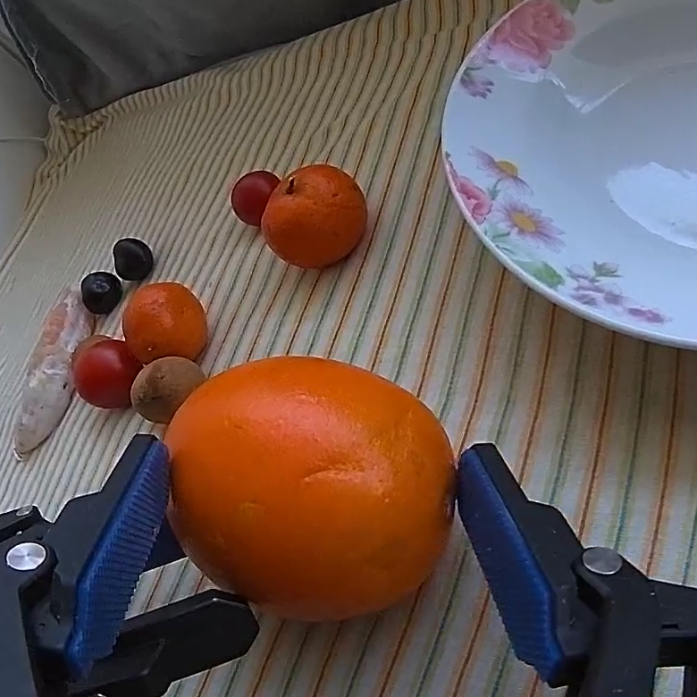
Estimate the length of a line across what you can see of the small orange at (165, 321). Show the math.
Physical size ≈ 3.6 cm
Opposite edges: (121, 324), (208, 319)
Size in pixels = √((208 − 121)² + (324 − 319)²) = 87 px
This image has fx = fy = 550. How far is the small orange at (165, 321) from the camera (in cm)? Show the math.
Distance from the camera = focal length × physical size ÷ size in pixels = 550 × 3.6 ÷ 87 = 22.8 cm
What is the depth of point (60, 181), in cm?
47.1
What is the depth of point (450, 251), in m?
0.183
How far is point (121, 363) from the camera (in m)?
0.229
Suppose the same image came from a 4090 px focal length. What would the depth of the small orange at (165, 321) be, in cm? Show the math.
Distance from the camera = focal length × physical size ÷ size in pixels = 4090 × 3.6 ÷ 87 = 169.2 cm
